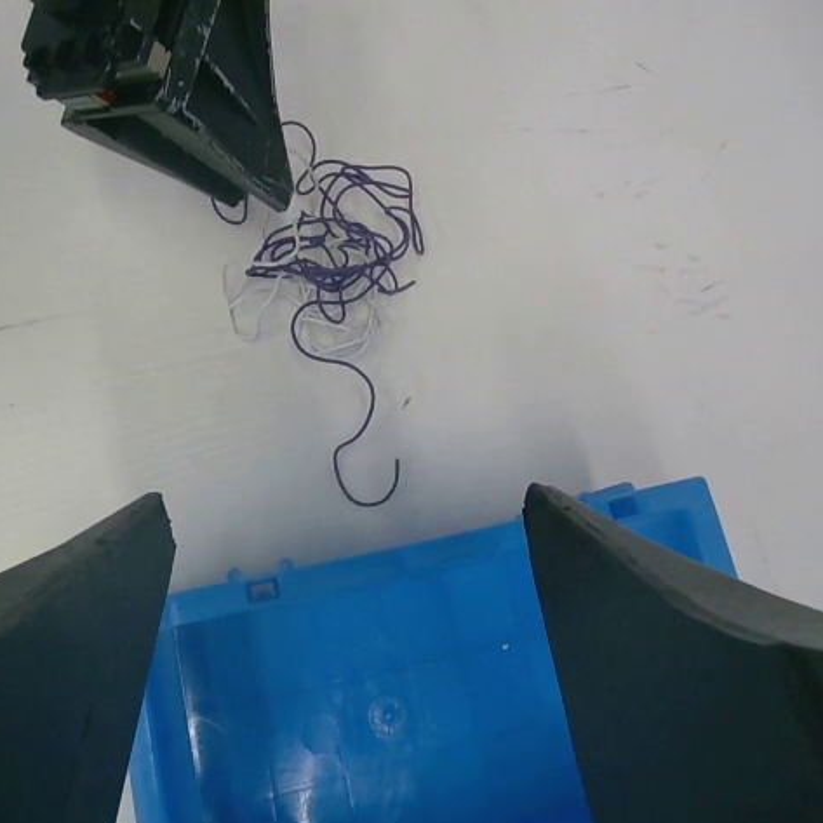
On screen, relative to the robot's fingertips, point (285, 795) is lower.
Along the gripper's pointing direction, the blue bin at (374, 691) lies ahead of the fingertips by 3cm.
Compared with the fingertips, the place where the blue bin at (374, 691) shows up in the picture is lower.
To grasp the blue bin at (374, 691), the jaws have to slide right.
